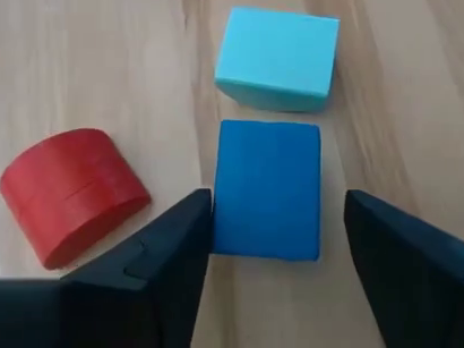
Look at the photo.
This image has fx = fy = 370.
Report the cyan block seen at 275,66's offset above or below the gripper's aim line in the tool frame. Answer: 40 millimeters up
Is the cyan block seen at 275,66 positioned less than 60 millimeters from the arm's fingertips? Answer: yes
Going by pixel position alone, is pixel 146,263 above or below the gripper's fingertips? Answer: below
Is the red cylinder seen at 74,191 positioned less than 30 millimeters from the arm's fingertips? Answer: no
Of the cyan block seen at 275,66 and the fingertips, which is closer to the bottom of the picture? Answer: the fingertips
